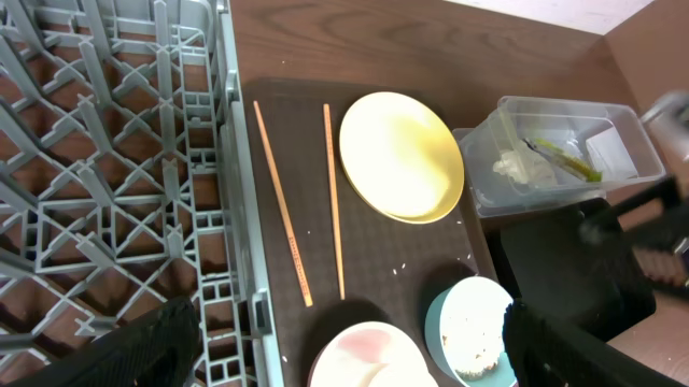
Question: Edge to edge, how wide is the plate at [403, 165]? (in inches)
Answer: Approx. 7.3 in.

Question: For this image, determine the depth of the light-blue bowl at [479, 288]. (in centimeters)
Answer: Approx. 42.5 cm.

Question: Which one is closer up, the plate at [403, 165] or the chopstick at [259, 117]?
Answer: The chopstick.

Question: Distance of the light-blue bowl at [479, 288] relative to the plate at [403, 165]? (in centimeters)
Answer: Approx. 18.1 cm.

